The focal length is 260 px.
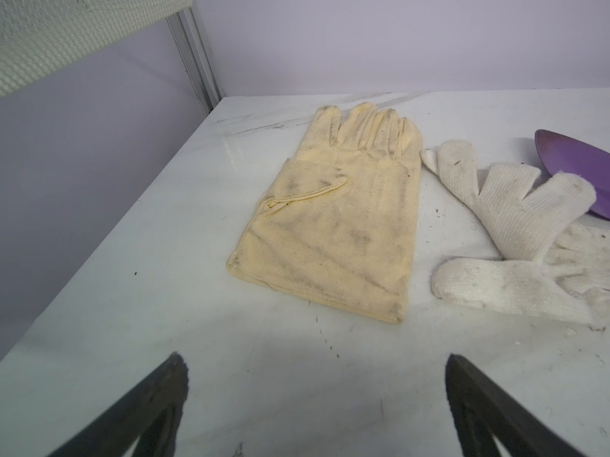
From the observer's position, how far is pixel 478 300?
0.15 meters

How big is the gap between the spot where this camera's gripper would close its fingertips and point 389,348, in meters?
0.08

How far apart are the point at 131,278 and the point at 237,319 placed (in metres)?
0.10

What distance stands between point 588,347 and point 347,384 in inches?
5.43

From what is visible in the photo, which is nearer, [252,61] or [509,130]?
[509,130]

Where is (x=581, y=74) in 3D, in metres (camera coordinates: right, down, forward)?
(0.366, -0.191, 0.316)

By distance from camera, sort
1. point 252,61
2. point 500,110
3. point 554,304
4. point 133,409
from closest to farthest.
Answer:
point 133,409
point 554,304
point 500,110
point 252,61

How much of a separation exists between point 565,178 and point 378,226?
15.5 centimetres

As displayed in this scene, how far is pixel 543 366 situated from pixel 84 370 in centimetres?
27.5

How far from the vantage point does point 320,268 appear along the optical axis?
18.9 centimetres

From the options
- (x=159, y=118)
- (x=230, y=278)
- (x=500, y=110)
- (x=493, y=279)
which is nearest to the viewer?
(x=493, y=279)

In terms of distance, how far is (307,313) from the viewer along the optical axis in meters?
0.17

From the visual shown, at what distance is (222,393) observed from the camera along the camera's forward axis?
15.3 cm

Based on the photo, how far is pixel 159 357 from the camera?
172 mm

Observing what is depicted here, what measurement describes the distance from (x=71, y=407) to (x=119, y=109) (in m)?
0.27

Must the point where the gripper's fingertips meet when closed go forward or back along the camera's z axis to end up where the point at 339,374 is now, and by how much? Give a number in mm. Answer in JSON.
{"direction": "forward", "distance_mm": 55}

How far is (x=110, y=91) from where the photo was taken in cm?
29.0

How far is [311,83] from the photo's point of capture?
0.41m

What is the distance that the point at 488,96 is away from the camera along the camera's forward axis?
1.048 feet

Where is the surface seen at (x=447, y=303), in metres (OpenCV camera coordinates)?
(0.094, 0.046, 0.164)

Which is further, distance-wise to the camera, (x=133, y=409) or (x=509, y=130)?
(x=509, y=130)

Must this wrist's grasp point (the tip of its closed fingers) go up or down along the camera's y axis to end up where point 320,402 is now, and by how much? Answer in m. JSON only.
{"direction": "down", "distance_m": 0.040}

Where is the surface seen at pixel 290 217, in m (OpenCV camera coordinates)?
(-0.012, -0.009, 0.224)

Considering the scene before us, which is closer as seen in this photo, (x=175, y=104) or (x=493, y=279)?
(x=493, y=279)

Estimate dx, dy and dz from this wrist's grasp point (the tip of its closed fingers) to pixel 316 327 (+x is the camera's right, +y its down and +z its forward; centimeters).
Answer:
(0.3, 1.1, 7.4)

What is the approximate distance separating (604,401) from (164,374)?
0.20m

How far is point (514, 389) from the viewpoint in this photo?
0.429ft
